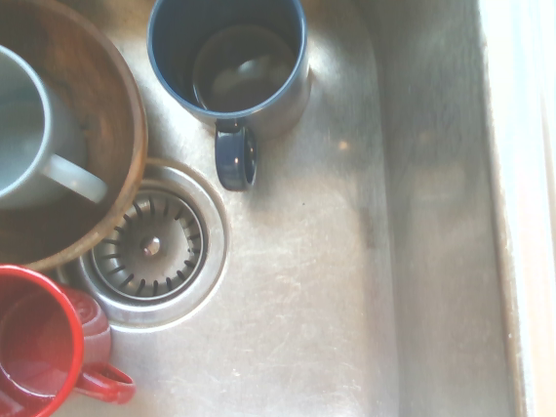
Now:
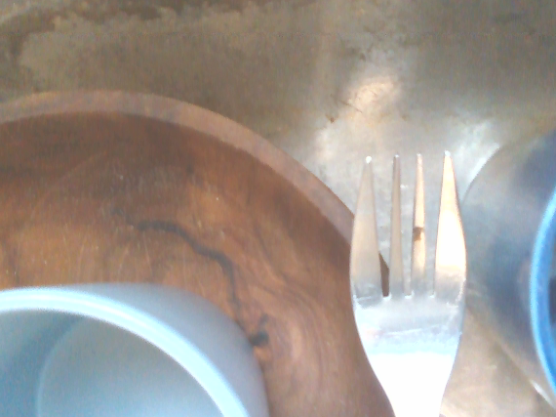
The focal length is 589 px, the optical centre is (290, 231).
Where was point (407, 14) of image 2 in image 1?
out of view
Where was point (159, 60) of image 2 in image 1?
out of view
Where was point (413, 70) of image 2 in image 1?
out of view
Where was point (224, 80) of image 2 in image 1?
out of view
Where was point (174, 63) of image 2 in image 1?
out of view
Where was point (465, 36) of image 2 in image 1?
out of view
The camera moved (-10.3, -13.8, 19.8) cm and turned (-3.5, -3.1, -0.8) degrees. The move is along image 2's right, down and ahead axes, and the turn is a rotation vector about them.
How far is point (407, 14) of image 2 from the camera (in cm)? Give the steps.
In image 1: out of view, so can't triangulate
Depth by eye ≈ 20.5 cm
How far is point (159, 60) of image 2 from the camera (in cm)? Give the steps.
In image 1: out of view, so can't triangulate
Depth by eye ≈ 20.9 cm
